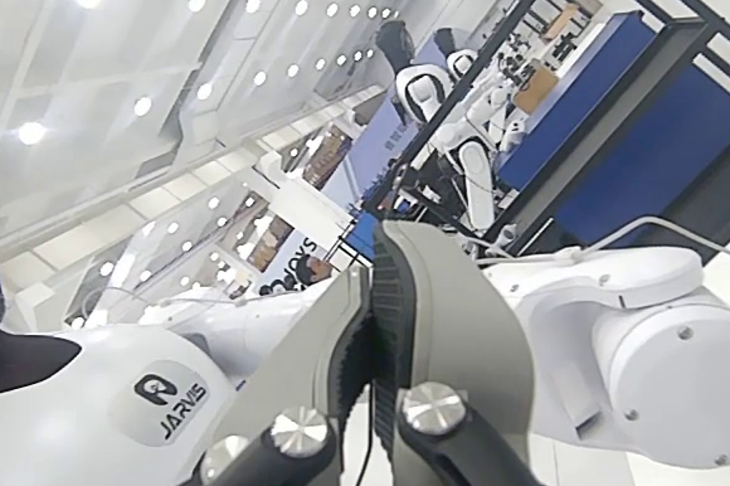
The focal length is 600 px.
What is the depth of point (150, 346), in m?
0.54
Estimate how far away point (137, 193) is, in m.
6.48
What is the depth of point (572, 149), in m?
1.65
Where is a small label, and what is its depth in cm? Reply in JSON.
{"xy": [160, 399], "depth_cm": 48.7}
